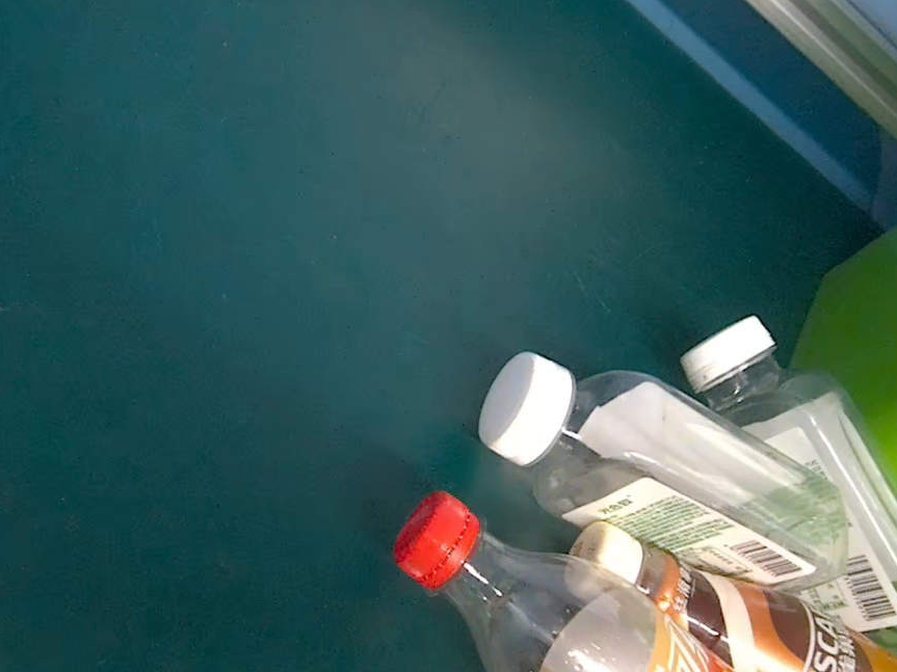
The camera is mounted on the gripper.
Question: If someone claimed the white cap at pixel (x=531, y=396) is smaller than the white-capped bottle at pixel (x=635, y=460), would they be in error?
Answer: No.

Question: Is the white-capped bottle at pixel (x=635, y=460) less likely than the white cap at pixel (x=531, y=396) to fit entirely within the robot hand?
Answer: Yes.

